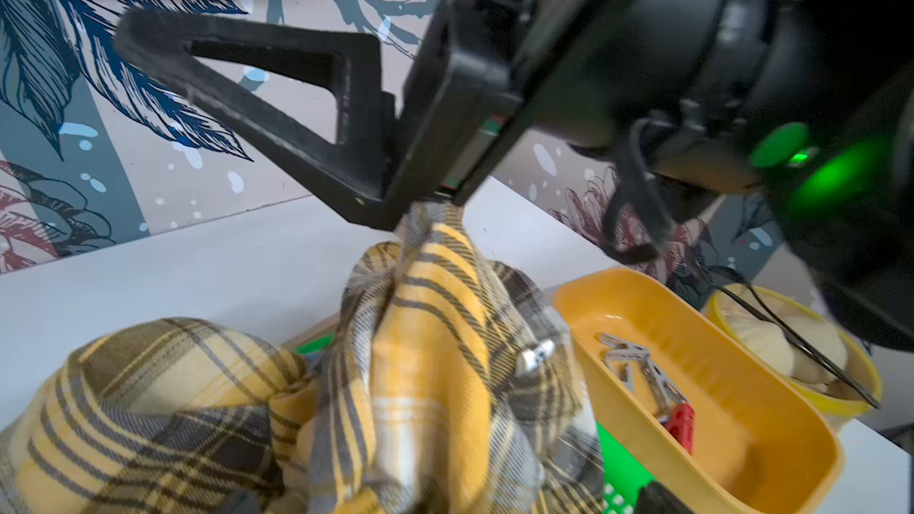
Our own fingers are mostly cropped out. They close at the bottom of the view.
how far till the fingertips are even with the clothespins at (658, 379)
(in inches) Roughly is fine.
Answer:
around 10 inches
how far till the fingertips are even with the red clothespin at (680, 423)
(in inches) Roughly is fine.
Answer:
around 8 inches
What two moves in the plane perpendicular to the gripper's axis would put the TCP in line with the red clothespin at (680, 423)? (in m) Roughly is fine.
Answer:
right by 0.22 meters and down by 0.18 meters
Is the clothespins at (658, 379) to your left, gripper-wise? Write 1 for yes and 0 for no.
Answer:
0
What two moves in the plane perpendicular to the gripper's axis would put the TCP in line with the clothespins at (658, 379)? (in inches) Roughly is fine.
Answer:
right by 9 inches and down by 7 inches
